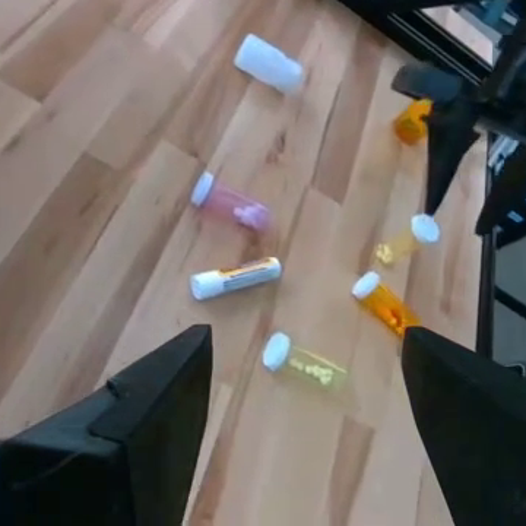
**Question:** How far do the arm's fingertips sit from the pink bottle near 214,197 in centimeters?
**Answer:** 29.3 centimetres

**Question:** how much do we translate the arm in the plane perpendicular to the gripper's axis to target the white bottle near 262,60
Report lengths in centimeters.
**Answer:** 2.2 centimetres left, 8.8 centimetres up

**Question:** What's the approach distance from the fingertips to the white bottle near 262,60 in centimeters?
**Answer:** 40.3 centimetres

